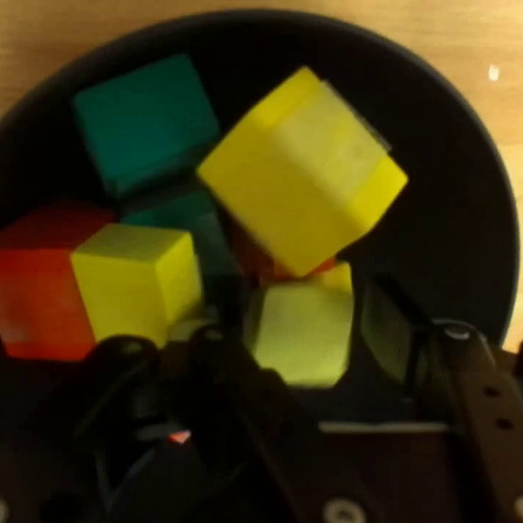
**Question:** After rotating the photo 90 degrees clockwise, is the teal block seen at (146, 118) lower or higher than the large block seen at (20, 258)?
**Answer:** Lower.

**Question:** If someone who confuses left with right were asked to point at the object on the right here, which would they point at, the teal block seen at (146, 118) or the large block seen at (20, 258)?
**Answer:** The large block.

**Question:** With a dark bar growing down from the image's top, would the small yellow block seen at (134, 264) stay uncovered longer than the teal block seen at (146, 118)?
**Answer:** Yes.

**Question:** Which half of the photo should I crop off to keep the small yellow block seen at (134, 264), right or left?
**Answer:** Right.

